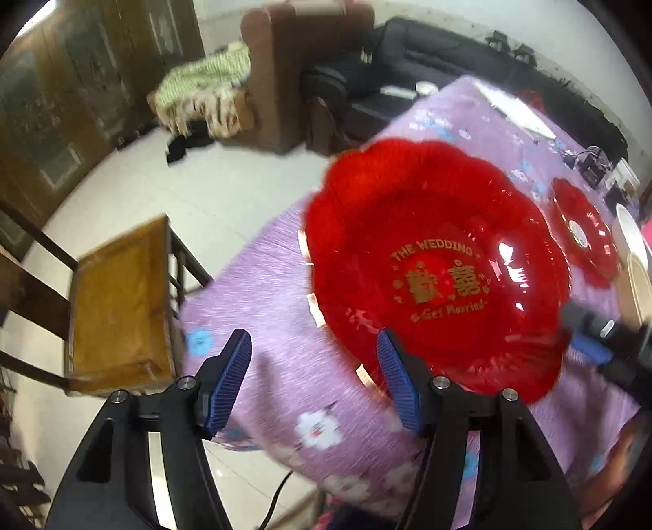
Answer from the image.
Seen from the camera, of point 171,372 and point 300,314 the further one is point 171,372.
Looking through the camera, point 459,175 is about 156 mm away.
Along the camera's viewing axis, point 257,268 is 169 mm out.
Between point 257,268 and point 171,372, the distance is 355 mm.
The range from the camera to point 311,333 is 146 mm.
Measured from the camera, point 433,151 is 154 mm away.
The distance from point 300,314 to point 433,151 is 147 mm.
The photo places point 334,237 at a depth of 142 mm.
